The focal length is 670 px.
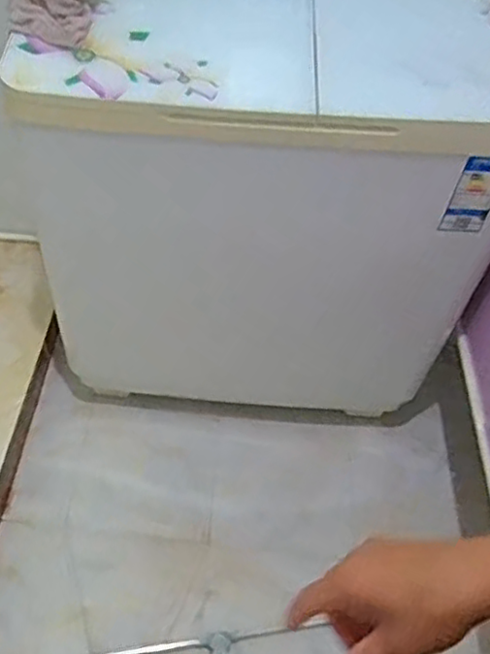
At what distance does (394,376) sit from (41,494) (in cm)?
77.7

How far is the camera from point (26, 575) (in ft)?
4.200

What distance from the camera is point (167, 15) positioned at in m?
1.131

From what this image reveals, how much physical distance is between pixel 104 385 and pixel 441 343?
2.337 ft

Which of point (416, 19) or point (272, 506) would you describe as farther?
point (272, 506)

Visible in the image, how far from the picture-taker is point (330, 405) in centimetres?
149.2

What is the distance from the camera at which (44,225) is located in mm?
1220

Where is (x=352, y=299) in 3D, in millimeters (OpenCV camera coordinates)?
(192, -50, 1234)

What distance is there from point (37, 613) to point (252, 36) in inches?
43.17

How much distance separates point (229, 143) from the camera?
3.130 feet

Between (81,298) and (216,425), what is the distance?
0.433 metres

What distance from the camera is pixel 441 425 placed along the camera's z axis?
1518 mm

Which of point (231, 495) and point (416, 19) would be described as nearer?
point (416, 19)

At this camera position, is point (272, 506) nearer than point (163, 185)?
No

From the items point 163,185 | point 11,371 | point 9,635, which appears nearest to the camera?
point 163,185

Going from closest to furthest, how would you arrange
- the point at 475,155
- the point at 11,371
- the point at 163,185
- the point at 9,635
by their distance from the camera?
the point at 475,155 < the point at 163,185 < the point at 9,635 < the point at 11,371

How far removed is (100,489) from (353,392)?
58.0 centimetres

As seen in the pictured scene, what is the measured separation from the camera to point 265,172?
99.5 cm

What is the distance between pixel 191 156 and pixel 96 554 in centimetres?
81.8

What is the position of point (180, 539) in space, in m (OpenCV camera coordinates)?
(-0.133, 0.433, 1.374)

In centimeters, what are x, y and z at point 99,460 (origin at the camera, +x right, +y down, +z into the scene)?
(-32.2, 29.4, 145.9)

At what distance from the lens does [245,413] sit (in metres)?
1.516

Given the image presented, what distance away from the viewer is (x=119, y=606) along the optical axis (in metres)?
1.268
